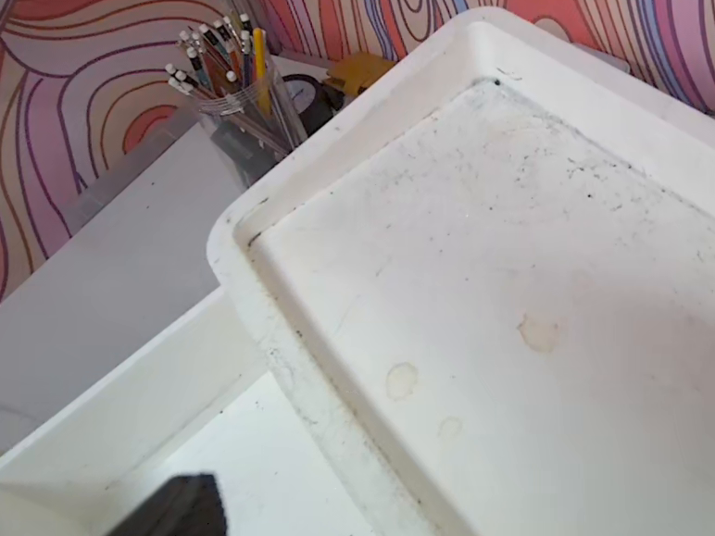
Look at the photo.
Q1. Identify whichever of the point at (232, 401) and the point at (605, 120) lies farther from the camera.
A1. The point at (232, 401)

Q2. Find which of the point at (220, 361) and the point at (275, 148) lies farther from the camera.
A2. The point at (275, 148)

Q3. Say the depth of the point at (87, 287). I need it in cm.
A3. 74.0 cm

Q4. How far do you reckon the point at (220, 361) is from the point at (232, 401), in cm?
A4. 2.8 cm

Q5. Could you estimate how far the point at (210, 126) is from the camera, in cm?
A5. 65.4 cm

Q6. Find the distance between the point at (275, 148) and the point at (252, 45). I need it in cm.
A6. 10.6 cm

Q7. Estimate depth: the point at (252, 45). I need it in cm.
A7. 60.4 cm

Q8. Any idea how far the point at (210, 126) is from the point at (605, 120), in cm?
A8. 45.3 cm

